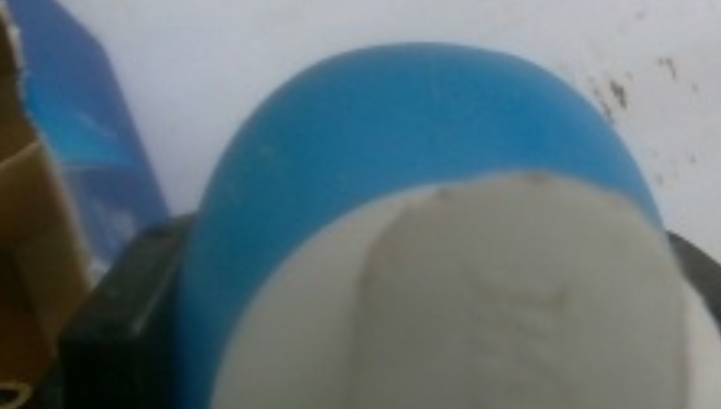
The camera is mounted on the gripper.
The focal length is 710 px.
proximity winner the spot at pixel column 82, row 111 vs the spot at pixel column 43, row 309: The spot at pixel column 82, row 111
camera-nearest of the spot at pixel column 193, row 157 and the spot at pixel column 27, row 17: The spot at pixel column 27, row 17
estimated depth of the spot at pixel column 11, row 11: 0.259 m
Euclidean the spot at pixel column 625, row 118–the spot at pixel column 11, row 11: 0.320 m
